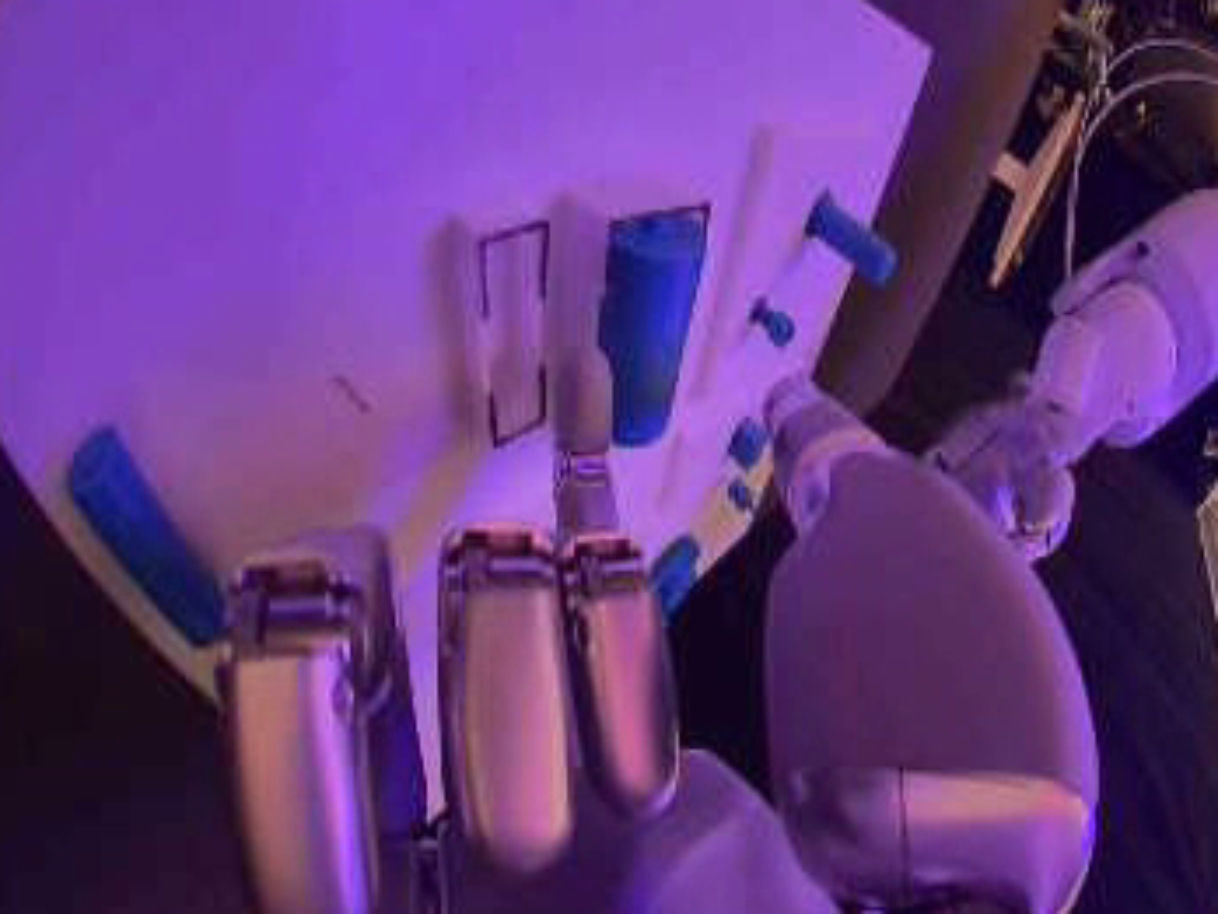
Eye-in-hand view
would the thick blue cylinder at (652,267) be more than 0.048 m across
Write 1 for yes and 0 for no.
0

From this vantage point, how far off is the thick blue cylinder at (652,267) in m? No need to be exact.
0.12

